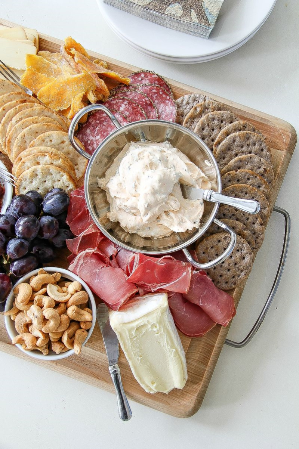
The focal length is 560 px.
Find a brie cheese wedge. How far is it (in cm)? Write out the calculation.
Location: (151, 342)
Edge pixels: (134, 298), (169, 391)
Size in pixels = √((169 − 134)² + (391 − 298)²) = 99 px
Actual size ≈ 10.3 cm
Depth = focal length × actual size ÷ size in pixels = 560 × 10.3 ÷ 99 = 58.3 cm
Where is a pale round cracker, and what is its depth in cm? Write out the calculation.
Location: (44, 161)
Edge pixels: (19, 162), (72, 166)
Size in pixels = √((72 − 19)² + (166 − 162)²) = 53 px
Actual size ≈ 5.6 cm
Depth = focal length × actual size ÷ size in pixels = 560 × 5.6 ÷ 53 = 59.2 cm
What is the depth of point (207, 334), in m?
0.619
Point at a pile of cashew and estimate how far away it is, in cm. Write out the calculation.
Location: (51, 314)
Edge pixels: (19, 284), (82, 344)
Size in pixels = √((82 − 19)² + (344 − 284)²) = 87 px
Actual size ≈ 8.5 cm
Depth = focal length × actual size ÷ size in pixels = 560 × 8.5 ÷ 87 = 54.7 cm
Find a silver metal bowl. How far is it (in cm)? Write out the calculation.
Location: (111, 153)
Edge pixels: (82, 110), (219, 262)
Size in pixels = √((219 − 82)² + (262 − 110)²) = 205 px
Actual size ≈ 21.7 cm
Depth = focal length × actual size ÷ size in pixels = 560 × 21.7 ÷ 205 = 59.3 cm
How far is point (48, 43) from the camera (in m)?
0.639
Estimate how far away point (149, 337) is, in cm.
57.4
